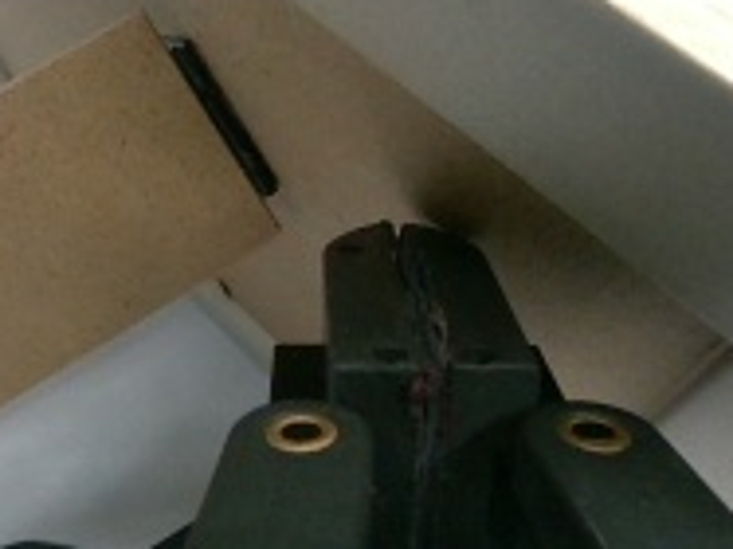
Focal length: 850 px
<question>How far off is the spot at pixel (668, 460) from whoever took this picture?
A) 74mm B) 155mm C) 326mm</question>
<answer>A</answer>
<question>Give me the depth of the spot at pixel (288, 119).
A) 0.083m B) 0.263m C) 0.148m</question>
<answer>C</answer>
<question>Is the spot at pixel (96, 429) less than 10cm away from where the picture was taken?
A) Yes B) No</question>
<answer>B</answer>
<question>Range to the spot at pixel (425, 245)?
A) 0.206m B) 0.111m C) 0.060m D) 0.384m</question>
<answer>B</answer>
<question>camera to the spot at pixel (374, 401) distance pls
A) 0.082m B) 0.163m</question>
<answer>A</answer>
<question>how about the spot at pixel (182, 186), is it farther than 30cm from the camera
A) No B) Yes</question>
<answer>A</answer>
